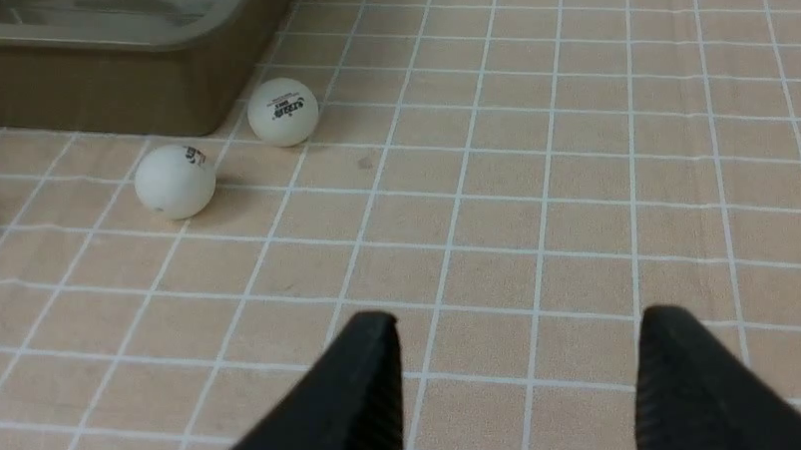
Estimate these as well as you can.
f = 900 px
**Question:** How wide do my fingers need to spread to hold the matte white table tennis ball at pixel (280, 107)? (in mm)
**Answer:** Somewhere near 39mm.

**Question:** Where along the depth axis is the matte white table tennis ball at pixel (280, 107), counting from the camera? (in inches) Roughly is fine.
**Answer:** Somewhere near 20in.

